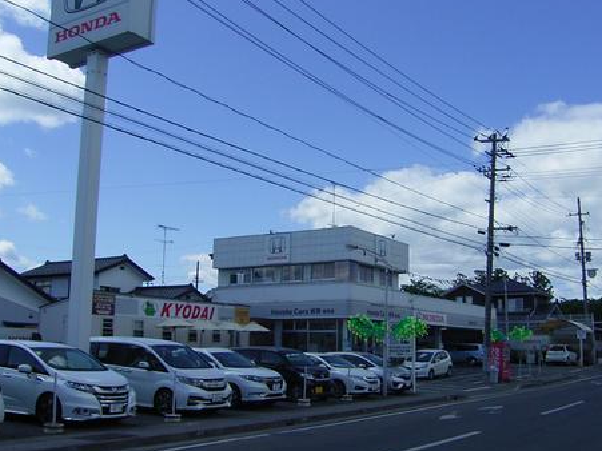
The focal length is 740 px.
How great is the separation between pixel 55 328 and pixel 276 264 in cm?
1706

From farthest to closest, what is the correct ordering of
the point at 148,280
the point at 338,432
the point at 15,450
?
the point at 148,280 → the point at 338,432 → the point at 15,450

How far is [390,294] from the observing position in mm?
44304

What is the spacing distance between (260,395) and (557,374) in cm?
2893

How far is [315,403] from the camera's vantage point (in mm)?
22562

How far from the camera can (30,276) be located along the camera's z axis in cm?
4757

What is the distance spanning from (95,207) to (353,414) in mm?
10089

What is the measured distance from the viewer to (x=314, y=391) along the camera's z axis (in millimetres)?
22076

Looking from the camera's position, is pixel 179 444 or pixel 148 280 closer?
pixel 179 444

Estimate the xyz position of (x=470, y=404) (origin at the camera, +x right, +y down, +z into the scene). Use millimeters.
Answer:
(5288, 5603, 22979)

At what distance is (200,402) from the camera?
17.2 meters

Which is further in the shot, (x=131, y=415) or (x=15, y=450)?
(x=131, y=415)

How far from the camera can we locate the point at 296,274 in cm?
4687

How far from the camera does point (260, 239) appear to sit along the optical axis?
48775 mm

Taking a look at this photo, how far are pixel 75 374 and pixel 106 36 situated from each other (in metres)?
11.6

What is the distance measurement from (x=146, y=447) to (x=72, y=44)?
15.1m

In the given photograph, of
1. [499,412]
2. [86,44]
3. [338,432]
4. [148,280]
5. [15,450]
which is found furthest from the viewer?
[148,280]

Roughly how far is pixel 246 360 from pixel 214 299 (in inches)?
1043

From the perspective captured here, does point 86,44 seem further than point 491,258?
No

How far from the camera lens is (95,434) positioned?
45.7ft

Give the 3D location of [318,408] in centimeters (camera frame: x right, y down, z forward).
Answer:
(48, 511, 2058)

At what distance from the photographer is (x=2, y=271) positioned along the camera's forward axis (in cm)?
3497

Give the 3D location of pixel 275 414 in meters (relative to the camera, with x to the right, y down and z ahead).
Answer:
(-0.64, 4.80, 18.81)
